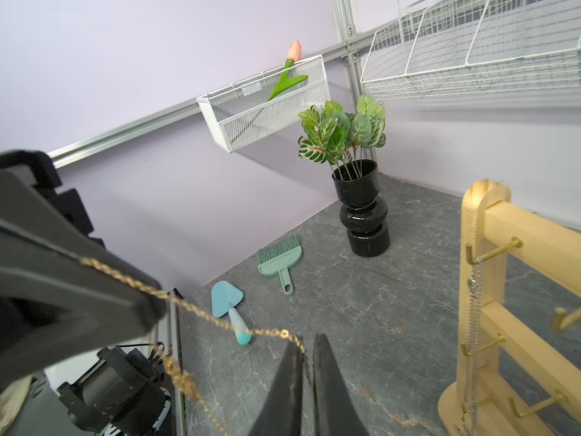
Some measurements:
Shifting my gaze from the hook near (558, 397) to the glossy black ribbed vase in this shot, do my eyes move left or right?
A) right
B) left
B)
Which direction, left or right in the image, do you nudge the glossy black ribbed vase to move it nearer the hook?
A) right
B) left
A)
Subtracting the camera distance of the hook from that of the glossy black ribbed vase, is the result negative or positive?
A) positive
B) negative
A)
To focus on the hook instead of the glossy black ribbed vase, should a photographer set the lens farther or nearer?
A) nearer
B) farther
A)
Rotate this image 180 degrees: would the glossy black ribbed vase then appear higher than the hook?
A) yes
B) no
B)
